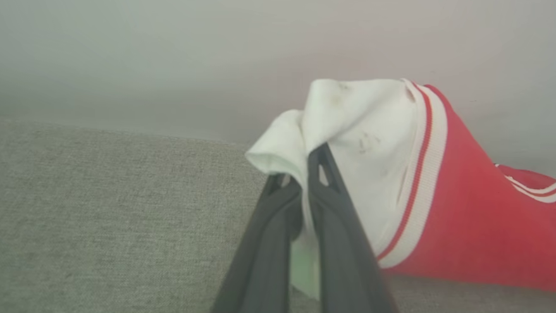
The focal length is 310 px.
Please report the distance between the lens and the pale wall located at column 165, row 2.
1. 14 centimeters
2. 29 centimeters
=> 2
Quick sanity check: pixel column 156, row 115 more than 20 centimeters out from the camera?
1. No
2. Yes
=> 2
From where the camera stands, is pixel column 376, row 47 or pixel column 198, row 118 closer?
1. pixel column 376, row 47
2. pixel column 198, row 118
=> 1
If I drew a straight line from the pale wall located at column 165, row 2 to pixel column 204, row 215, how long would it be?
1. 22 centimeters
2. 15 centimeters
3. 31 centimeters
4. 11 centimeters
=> 1
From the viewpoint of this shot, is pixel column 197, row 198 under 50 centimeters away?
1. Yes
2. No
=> 1
